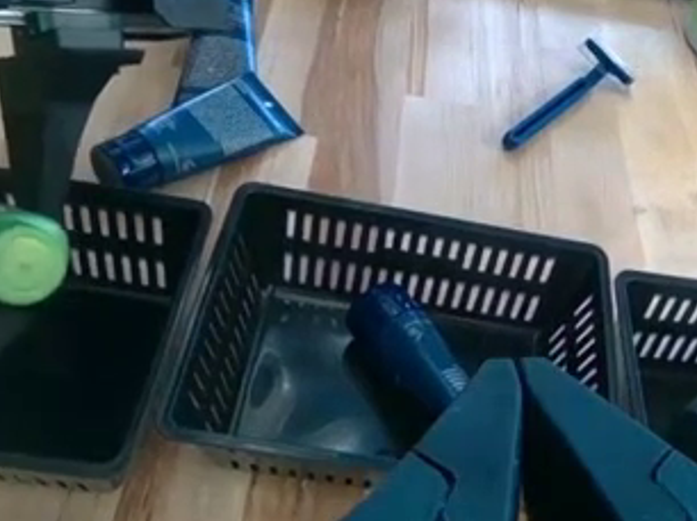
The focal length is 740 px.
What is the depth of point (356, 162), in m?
0.389
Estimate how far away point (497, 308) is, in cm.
33.2
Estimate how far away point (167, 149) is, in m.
0.344
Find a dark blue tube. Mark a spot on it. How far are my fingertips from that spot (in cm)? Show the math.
Where the fingertips would meet: pixel (528, 384), depth ≈ 10.9 cm
Dark blue tube: pixel (404, 351), depth ≈ 28.6 cm
Ahead = object depth − fingertip depth = 28.6 − 10.9 = 17.7 cm
Right of the fingertips ≈ -3.1 cm
Down from the fingertips ≈ 1.7 cm
Total distance = √(ahead² + right² + down²) = √(17.7² + (-3.1)² + 1.7²) = 18.0 cm
